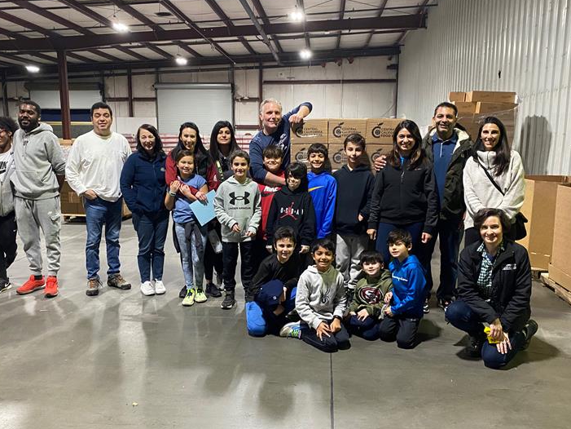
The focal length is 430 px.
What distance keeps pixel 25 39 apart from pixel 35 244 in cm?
1186

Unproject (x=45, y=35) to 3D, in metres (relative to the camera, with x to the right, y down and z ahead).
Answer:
(-7.32, -5.44, 12.95)

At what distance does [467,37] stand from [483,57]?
1.06 metres

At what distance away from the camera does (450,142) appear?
3.65 m

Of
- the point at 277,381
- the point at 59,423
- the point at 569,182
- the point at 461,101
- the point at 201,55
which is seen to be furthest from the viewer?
the point at 201,55

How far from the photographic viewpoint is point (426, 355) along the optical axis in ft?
9.62

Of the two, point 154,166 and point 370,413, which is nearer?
point 370,413

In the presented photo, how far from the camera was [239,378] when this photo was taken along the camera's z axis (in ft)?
8.55

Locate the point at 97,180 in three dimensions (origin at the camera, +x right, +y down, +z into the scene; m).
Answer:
(-1.73, -0.31, 3.90)

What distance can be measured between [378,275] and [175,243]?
76.9 inches

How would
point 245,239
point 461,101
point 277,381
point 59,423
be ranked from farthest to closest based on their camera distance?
point 461,101 → point 245,239 → point 277,381 → point 59,423

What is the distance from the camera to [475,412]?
229cm

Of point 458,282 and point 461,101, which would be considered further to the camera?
point 461,101

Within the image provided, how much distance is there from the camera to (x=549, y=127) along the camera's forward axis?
202 inches

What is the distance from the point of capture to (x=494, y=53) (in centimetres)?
675

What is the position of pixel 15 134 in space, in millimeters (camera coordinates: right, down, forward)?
(-2520, -747, 3945)

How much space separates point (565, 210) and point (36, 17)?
12.7 meters

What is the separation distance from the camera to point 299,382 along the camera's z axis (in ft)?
8.37

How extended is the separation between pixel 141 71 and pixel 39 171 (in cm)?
1447

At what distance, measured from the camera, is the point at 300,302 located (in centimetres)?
306

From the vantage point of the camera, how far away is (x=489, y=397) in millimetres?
2429

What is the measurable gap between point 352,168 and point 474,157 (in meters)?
0.94

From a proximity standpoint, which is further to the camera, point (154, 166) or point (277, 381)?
point (154, 166)
